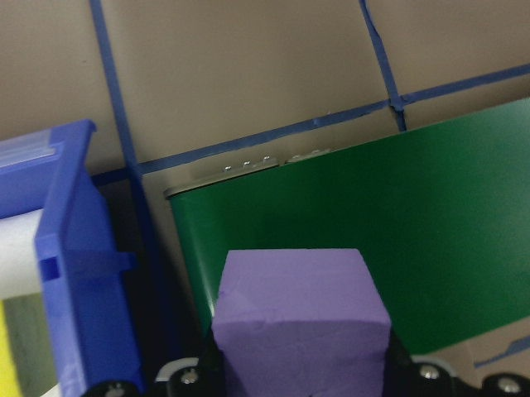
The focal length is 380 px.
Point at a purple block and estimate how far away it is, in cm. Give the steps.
Location: (301, 326)
Edges: (213, 322), (389, 322)
Apparent size = 389 - 213 = 176 px
True size: about 5.7 cm
Distance = focal length * true size / apparent size = 380 * 5.7 / 176 = 12.3 cm
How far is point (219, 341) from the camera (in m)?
0.13
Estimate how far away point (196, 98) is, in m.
0.34
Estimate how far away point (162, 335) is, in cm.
30.8
